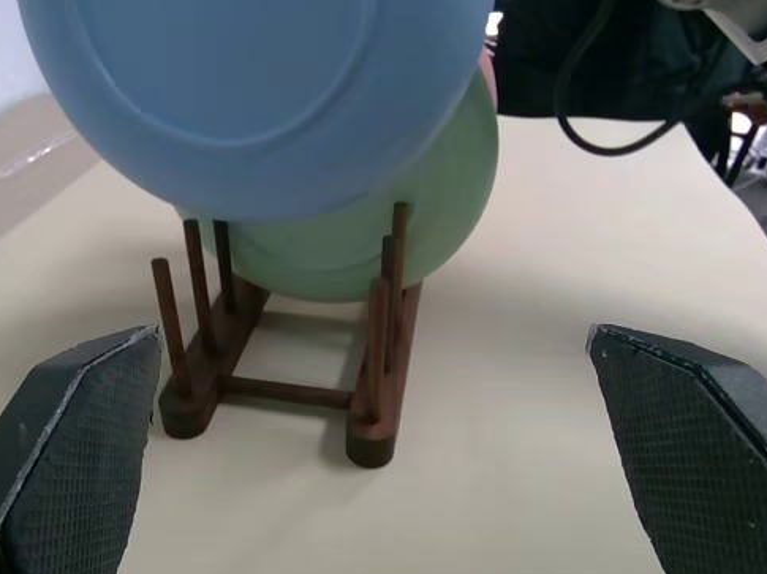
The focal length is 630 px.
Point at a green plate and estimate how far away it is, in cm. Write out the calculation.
Location: (323, 258)
Endpoints: (267, 288), (497, 146)
Size in pixels = √((497 − 267)² + (288 − 146)²) = 270 px
Physical size ≈ 14.8 cm
Depth = focal length × physical size / size in pixels = 630 × 14.8 / 270 = 34.5 cm
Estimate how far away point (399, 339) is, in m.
0.34
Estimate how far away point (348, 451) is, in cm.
29.4
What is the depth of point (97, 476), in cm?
7.5
